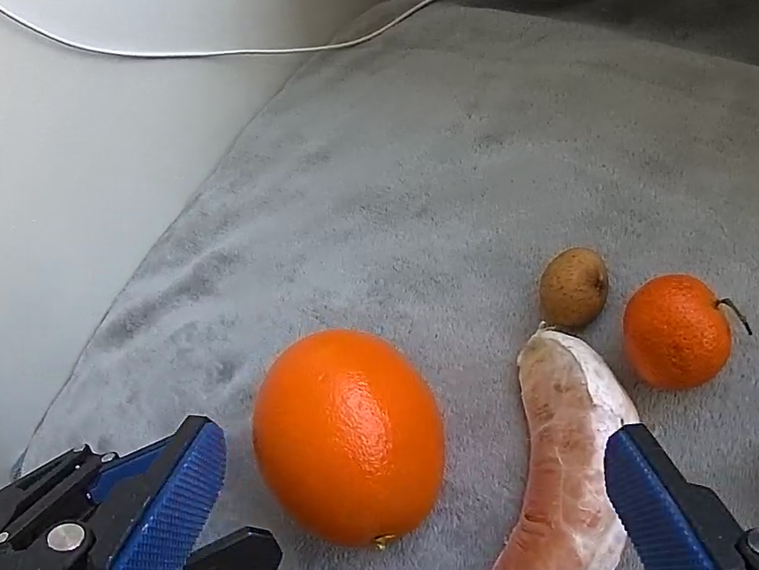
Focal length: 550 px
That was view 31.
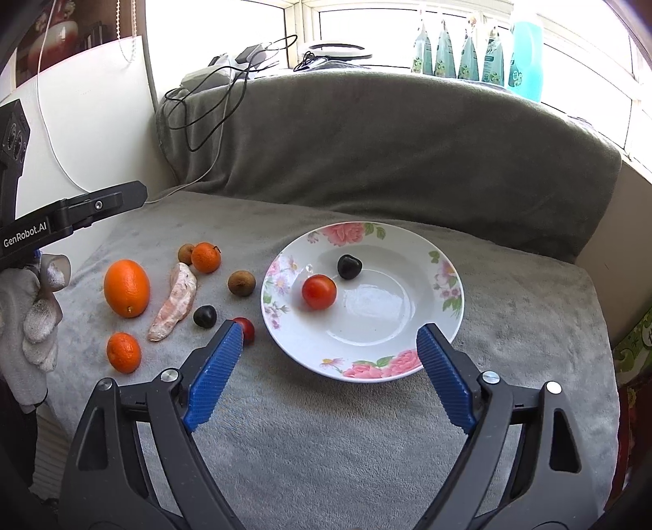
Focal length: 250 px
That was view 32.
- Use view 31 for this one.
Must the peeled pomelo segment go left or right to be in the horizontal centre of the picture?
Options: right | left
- left
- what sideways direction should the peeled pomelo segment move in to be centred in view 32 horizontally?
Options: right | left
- right
